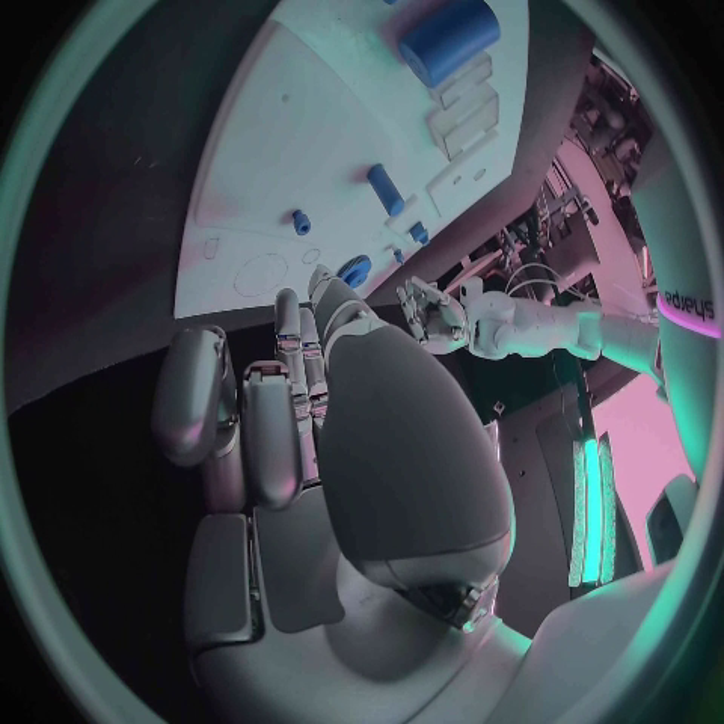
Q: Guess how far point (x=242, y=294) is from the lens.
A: 0.213 metres
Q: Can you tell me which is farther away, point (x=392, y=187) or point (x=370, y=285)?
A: Point (x=370, y=285)
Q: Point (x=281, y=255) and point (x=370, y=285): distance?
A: 0.253 metres
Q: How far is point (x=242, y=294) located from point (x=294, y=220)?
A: 0.111 metres
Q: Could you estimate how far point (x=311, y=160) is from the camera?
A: 0.117 metres
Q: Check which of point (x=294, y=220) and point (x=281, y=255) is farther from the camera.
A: Point (x=281, y=255)
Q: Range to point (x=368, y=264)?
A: 0.304 metres
